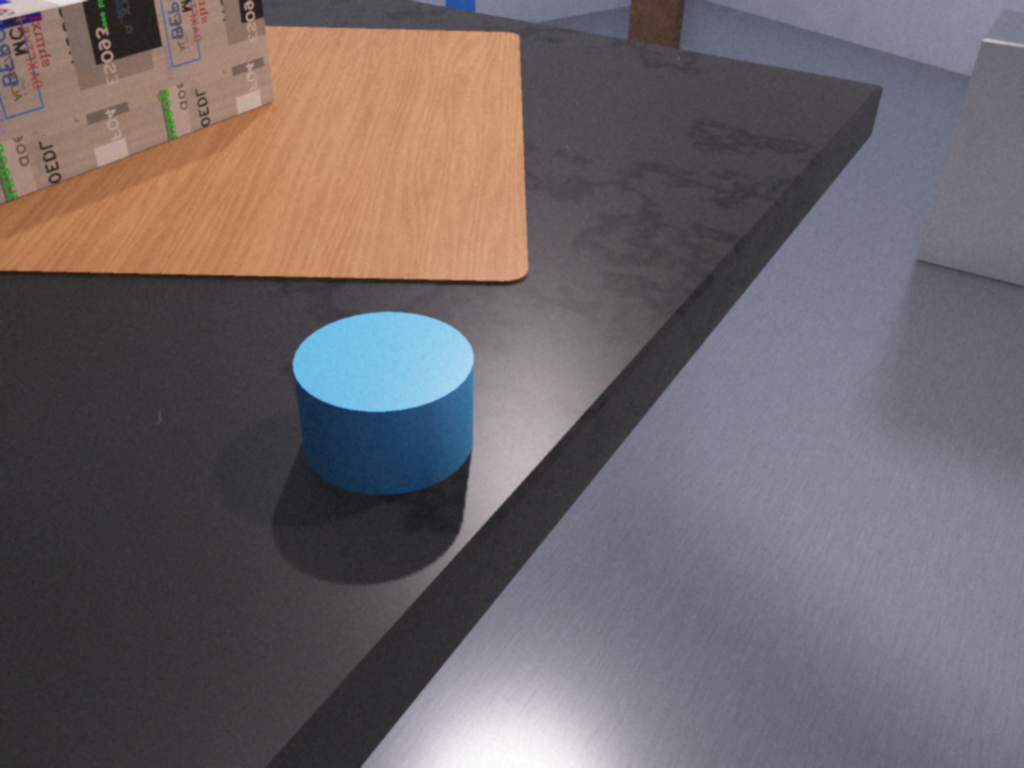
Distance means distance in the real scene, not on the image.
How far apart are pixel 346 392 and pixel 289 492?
0.029 m

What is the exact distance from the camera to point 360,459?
0.219 meters

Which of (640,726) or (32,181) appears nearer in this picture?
(32,181)

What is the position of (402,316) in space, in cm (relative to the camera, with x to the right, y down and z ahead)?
(-2.8, -1.7, 24.4)

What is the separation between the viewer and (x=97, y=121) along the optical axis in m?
0.367

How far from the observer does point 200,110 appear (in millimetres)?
408

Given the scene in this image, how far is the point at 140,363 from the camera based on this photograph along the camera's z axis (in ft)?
0.875

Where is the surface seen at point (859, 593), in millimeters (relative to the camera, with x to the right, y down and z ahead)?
(433, 261, 1184)

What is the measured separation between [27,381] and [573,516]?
41.88 inches

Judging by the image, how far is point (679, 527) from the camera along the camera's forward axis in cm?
127.2

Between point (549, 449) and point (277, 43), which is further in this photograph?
point (277, 43)

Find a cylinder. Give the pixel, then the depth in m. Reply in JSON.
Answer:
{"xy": [385, 402], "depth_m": 0.213}

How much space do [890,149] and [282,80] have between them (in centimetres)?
229.1

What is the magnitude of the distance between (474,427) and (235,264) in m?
0.117

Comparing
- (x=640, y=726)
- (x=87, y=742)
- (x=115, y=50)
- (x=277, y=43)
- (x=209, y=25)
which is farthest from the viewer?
(x=640, y=726)

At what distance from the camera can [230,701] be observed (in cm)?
17.7

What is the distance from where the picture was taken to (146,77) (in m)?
0.379

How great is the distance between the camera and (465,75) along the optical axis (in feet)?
1.587
